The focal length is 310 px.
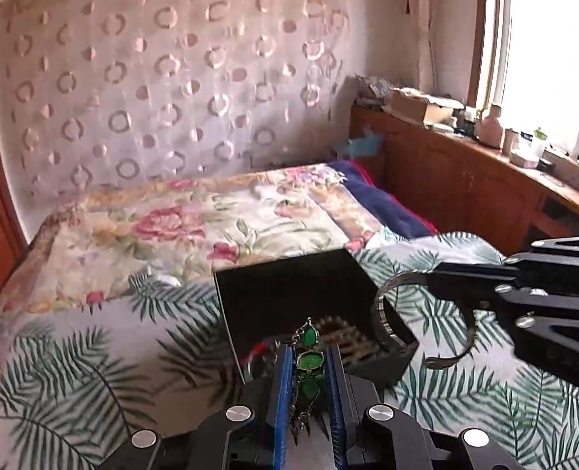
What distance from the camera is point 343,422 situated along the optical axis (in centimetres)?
7.1

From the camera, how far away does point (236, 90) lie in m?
1.814

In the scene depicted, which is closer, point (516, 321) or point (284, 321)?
point (516, 321)

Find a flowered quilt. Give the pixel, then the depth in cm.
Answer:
(209,227), 100.0 cm

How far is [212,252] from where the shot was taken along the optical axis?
86.7cm

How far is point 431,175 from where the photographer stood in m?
1.556

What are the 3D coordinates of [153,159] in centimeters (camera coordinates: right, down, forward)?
(-88.0, -51.1, 182.9)

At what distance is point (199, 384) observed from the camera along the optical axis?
22.3 cm

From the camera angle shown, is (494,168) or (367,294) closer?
(367,294)

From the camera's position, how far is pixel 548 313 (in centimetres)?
9.6

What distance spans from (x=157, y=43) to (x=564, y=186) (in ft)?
7.407

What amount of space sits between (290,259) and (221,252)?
24.51 inches

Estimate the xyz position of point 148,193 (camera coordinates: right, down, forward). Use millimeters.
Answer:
(-606, -194, 1231)

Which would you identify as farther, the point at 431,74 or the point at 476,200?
the point at 431,74

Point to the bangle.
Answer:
[410, 327]

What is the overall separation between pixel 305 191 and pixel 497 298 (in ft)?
3.786

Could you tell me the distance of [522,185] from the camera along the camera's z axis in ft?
3.396

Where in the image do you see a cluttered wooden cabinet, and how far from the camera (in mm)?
(485, 172), 1213 mm

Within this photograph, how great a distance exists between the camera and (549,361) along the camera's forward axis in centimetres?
7.9

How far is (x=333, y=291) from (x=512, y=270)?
0.182 meters

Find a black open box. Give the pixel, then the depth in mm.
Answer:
[295, 297], 288 mm
